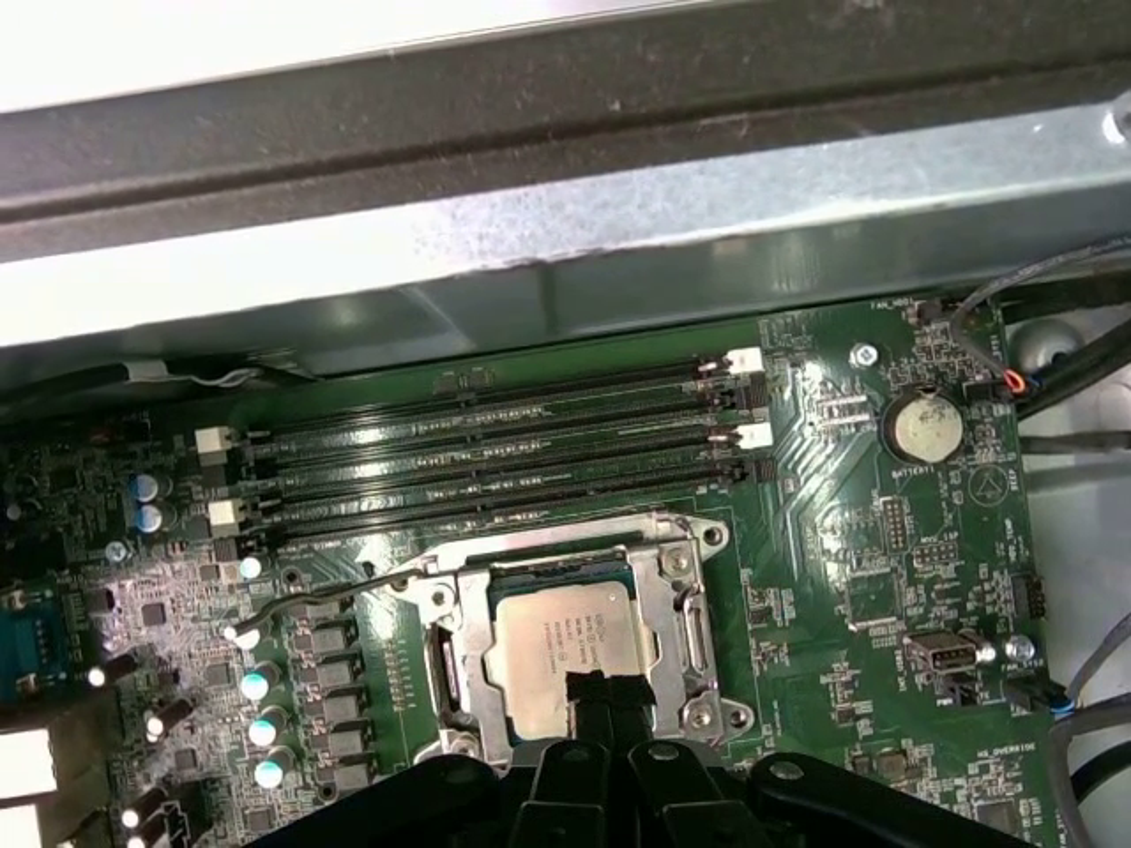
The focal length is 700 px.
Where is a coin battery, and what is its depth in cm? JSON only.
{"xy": [919, 426], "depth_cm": 20.2}
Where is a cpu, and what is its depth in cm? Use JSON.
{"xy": [562, 645], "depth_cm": 20.0}
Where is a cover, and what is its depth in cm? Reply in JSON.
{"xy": [684, 610], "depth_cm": 20.3}
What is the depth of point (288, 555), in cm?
20.7
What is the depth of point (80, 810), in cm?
19.6
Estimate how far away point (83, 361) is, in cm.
14.8
